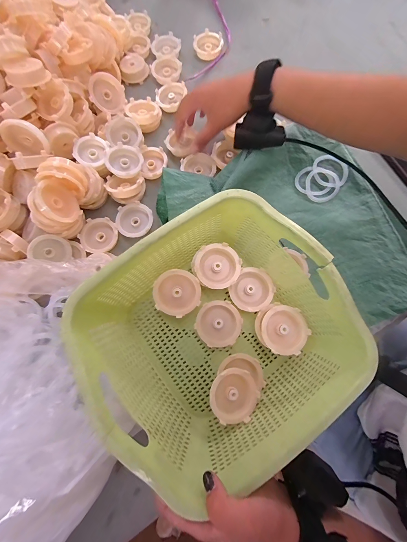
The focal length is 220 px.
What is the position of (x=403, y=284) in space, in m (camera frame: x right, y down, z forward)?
(0.288, 0.019, 0.317)

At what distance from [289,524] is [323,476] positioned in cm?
5.8

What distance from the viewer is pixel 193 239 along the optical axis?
0.29 metres

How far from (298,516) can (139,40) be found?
2.544 ft

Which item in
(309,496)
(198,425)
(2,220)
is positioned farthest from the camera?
(2,220)

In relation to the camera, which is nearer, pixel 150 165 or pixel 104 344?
pixel 104 344

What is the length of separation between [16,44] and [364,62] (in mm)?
591

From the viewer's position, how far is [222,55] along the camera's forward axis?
449mm

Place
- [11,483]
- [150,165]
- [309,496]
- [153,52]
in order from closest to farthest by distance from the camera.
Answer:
[11,483] → [309,496] → [150,165] → [153,52]

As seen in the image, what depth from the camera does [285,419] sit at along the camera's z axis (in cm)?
22.7

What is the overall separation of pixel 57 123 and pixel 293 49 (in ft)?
1.55

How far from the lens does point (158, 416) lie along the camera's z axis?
249 mm

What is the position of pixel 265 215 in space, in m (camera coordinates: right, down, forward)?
(0.065, -0.059, 0.232)

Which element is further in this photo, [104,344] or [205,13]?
[205,13]

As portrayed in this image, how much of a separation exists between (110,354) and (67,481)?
0.347ft

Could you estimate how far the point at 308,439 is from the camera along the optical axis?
0.19 meters

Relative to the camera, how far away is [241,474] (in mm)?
199

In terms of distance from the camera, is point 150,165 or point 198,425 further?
point 150,165

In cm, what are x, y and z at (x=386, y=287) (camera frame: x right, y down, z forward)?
(26.3, 2.4, 31.7)

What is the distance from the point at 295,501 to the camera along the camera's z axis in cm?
21.6

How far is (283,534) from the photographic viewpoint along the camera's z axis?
193mm

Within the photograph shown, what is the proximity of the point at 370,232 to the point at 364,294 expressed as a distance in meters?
0.10

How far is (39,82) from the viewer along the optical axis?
31.6cm
